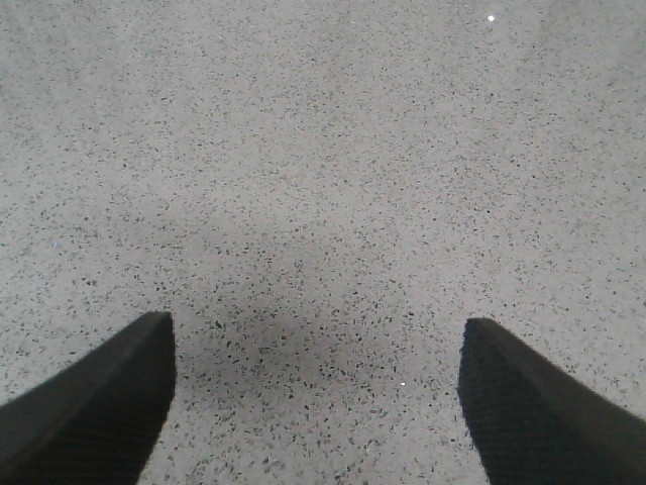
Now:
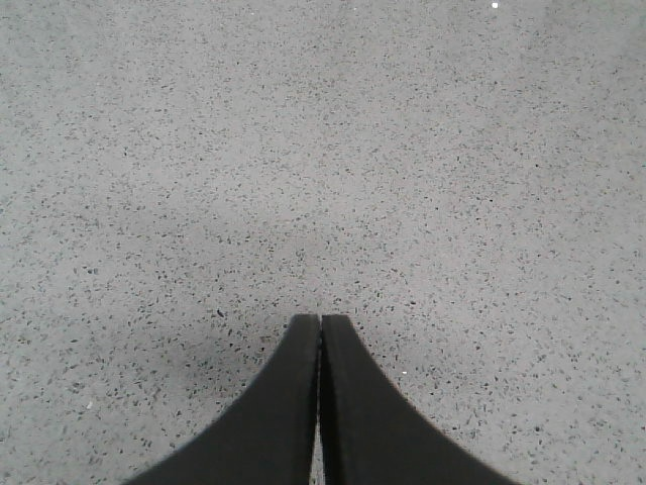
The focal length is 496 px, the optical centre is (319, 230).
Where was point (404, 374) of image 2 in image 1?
[402, 385]
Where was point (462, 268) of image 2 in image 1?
[460, 279]
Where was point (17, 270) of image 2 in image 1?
[16, 281]
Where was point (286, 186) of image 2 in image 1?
[284, 197]
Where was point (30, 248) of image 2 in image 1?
[29, 259]
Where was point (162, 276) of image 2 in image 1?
[160, 287]
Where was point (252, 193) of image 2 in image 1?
[251, 204]
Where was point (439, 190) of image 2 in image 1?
[437, 201]
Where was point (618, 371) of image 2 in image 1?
[615, 382]
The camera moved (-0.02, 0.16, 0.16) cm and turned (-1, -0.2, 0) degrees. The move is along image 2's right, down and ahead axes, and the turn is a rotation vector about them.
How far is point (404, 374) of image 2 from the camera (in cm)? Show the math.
In image 1: (402, 385)
Lens distortion: small
Without the rotation = (402, 385) rotated by (1, 0.2, 0) degrees = (403, 376)
Parallax in y = 376 - 374 = 2 px, too small to triangulate
Depth by eye ~ 28.5 cm
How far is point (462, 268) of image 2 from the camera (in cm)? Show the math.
In image 1: (460, 279)
Lens distortion: small
Without the rotation = (460, 279) rotated by (1, 0.2, 0) degrees = (462, 270)
Parallax in y = 270 - 268 = 2 px, too small to triangulate
Depth by eye ~ 32.3 cm
